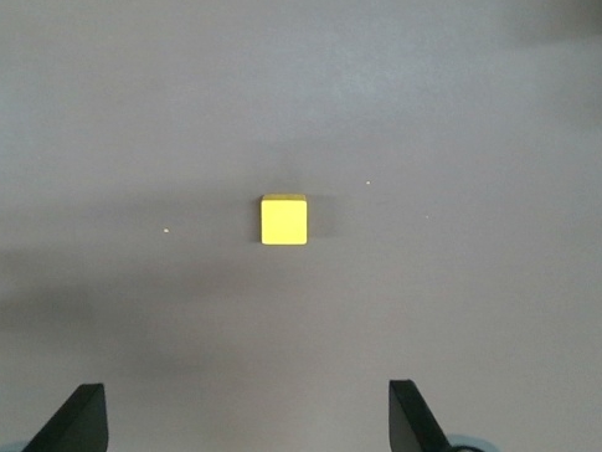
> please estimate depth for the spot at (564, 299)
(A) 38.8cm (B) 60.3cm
B
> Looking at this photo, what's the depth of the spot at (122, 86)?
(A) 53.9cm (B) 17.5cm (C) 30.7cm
A
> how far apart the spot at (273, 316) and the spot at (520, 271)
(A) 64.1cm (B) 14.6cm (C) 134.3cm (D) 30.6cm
D
